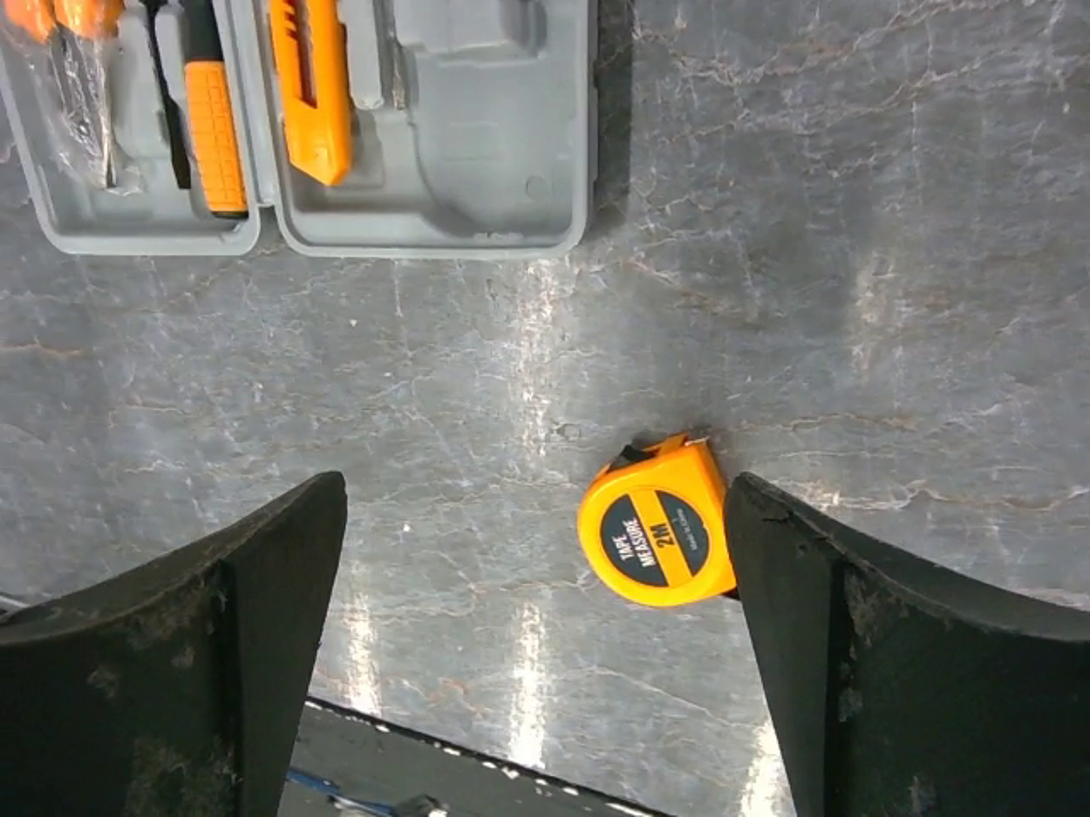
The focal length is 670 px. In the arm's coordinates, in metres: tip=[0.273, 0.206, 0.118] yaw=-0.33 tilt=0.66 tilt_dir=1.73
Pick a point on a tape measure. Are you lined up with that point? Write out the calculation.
Tape measure: pixel (653, 531)
Spot straight below the gripper: (636, 371)
Gap right in the image ≈ 0.012 m
Gap up in the image ≈ -0.055 m
Image right, in the arm's axes = (cos(yaw), sin(yaw)) = (cos(-0.33), sin(-0.33)) = (0.946, -0.324)
Image up, in the arm's axes = (-sin(yaw), cos(yaw)) = (0.324, 0.946)
Move = gap right × image right + gap up × image up = 0.012 × (0.946, -0.324) + (-0.055) × (0.324, 0.946) = (-0.006, -0.056) m
New position = tip + move = (0.273, 0.206) + (-0.006, -0.056) = (0.267, 0.150) m
Distance to move = √((-0.006)² + (-0.056)²) = 0.056 m
Lined up (within 0.02 m)? 0.056 ≥ 0.02, so no
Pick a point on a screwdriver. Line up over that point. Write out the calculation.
Screwdriver: pixel (206, 72)
Spot straight below the gripper: (636, 371)
Gap right in the image ≈ -0.156 m
Gap up in the image ≈ 0.106 m
Image right, in the arm's axes = (cos(yaw), sin(yaw)) = (cos(-0.33), sin(-0.33)) = (0.946, -0.324)
Image up, in the arm's axes = (-sin(yaw), cos(yaw)) = (0.324, 0.946)
Move = gap right × image right + gap up × image up = -0.156 × (0.946, -0.324) + 0.106 × (0.324, 0.946) = (-0.113, 0.151) m
New position = tip + move = (0.273, 0.206) + (-0.113, 0.151) = (0.160, 0.357) m
Distance to move = √((-0.113)² + 0.151²) = 0.189 m
Lined up before the move (within 0.02 m)? 0.189 ≥ 0.02, so no
